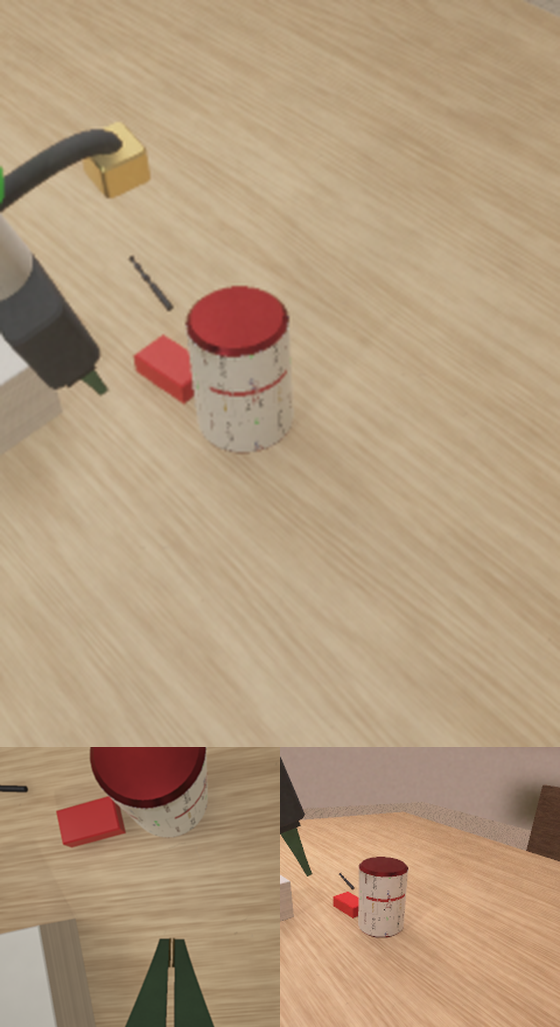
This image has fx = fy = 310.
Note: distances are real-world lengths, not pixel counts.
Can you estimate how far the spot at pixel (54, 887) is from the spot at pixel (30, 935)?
7.8 centimeters.
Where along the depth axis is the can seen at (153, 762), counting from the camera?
18.4 centimeters.
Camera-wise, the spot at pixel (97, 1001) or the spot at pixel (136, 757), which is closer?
The spot at pixel (136, 757).
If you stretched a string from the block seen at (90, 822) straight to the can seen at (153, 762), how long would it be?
11.7 centimeters.
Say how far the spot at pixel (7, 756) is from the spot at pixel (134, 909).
20.9 centimeters.
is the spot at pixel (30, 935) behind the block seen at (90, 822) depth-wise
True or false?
False.
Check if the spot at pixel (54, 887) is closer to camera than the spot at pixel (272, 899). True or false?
False.
